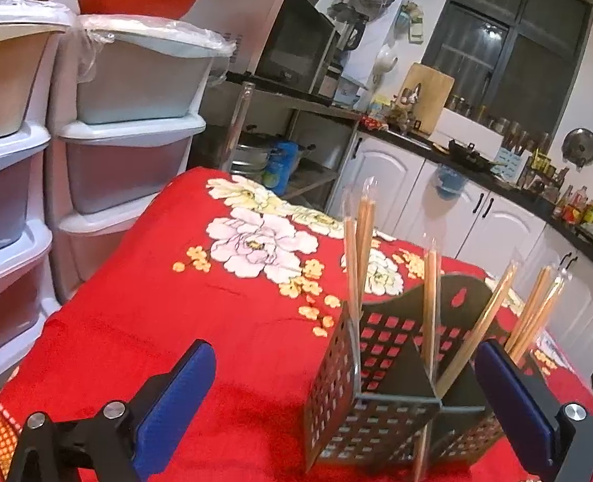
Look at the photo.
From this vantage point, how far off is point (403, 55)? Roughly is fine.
About 1930 millimeters.
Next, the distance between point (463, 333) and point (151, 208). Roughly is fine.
Looks like 473 millimeters.
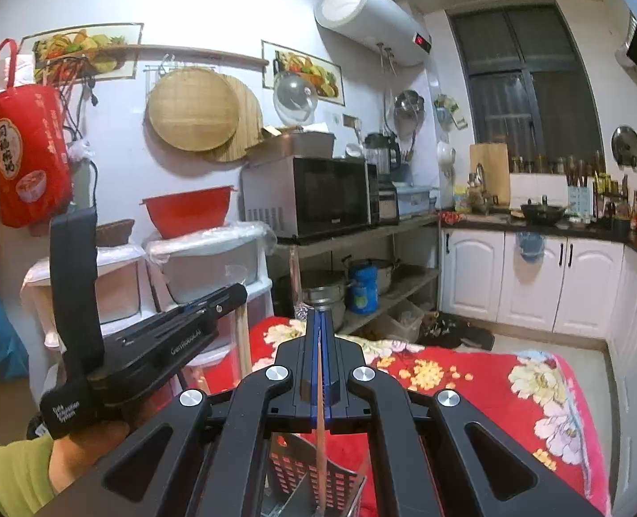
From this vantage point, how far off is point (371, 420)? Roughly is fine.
About 65 millimeters.
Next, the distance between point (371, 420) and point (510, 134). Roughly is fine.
Looks like 2459 millimeters.
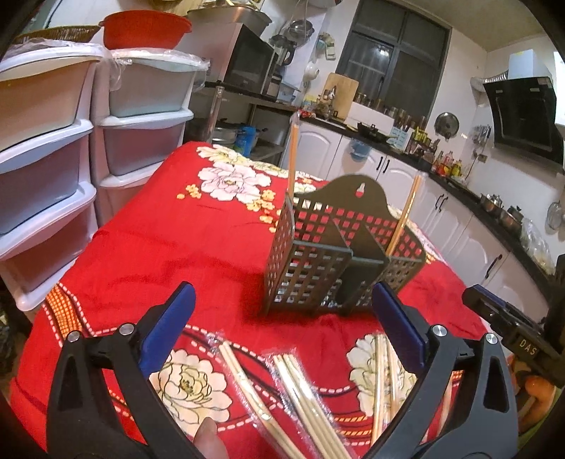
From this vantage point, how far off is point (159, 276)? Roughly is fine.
About 227 millimeters.
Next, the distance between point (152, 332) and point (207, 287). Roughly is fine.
Looks like 182 millimeters.
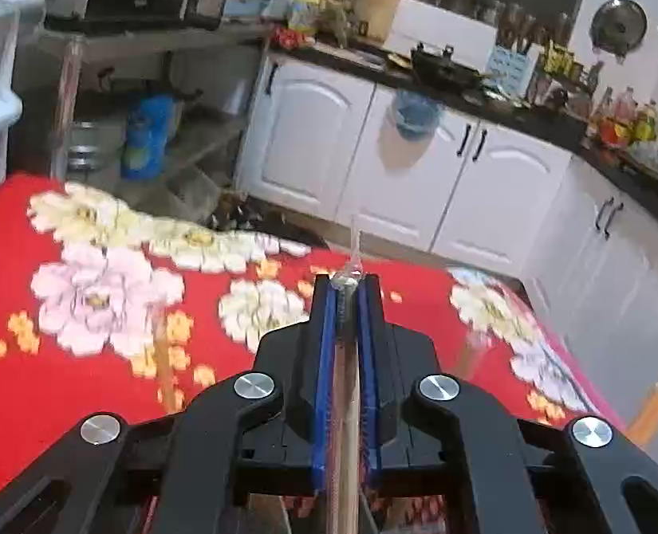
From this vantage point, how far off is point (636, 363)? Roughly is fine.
About 1077 millimeters.
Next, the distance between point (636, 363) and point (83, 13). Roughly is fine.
Looks like 1412 millimeters.
